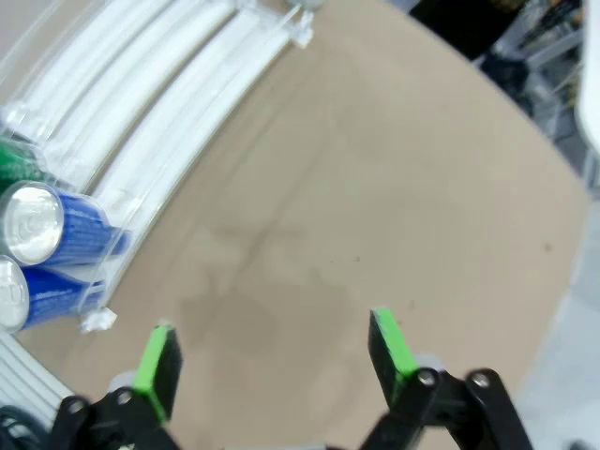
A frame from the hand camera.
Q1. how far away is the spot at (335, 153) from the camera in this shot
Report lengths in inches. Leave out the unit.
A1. 13.3

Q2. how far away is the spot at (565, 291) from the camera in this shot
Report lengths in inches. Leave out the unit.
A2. 15.1

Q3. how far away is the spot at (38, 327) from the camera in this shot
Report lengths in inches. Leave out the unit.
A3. 11.0

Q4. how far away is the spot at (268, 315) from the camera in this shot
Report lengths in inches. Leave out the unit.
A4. 12.5

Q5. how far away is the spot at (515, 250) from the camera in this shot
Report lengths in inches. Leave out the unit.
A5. 14.5

